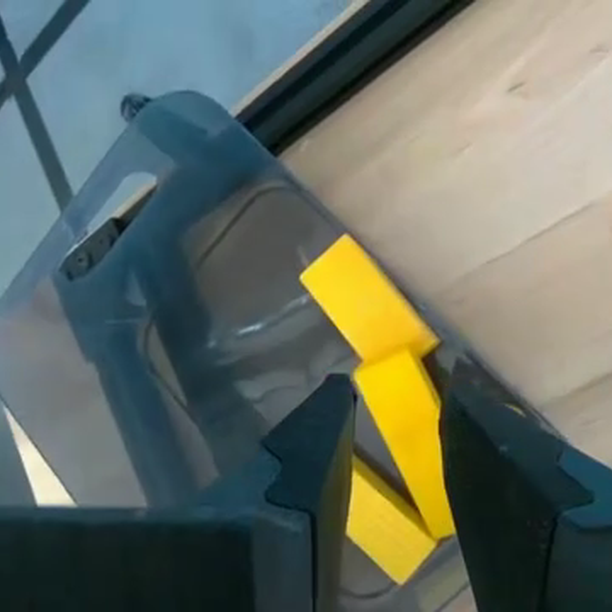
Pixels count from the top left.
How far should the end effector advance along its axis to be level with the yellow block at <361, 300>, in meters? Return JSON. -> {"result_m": 0.122}
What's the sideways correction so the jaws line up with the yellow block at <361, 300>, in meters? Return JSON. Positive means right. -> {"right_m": -0.002}
